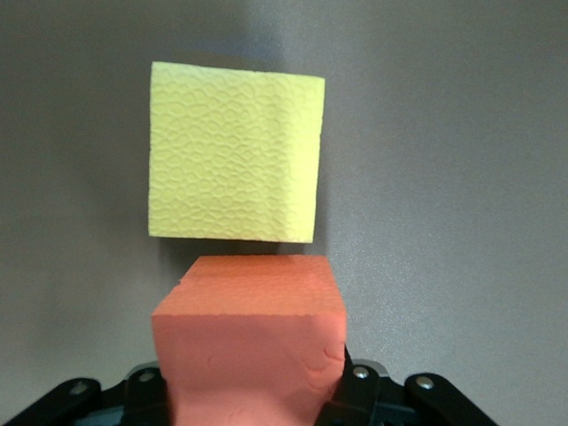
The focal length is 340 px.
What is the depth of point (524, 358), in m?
0.200
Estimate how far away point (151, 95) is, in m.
0.113
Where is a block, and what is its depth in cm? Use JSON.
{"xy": [251, 327], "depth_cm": 10.4}
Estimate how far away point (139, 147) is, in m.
0.184
